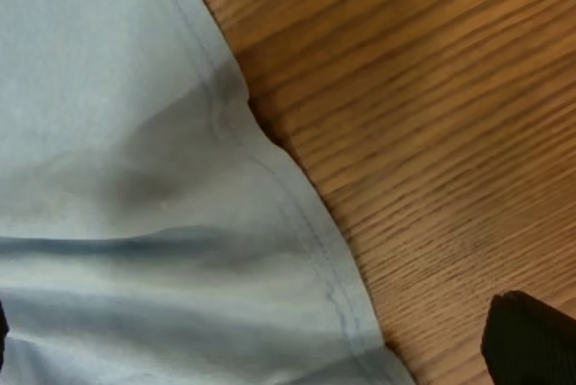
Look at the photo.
How much further along its pointing direction must the tool tip go to reach the level of the blue fabric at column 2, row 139? Reply in plain English.
Answer:
The approach-axis offset between the TCP and the blue fabric is 11.2 cm.
I need to line up with the blue fabric. How far sideways? Reply in plain English.
Answer:
I need to move sideways to line up with the blue fabric, and the move is 9.7 cm left.
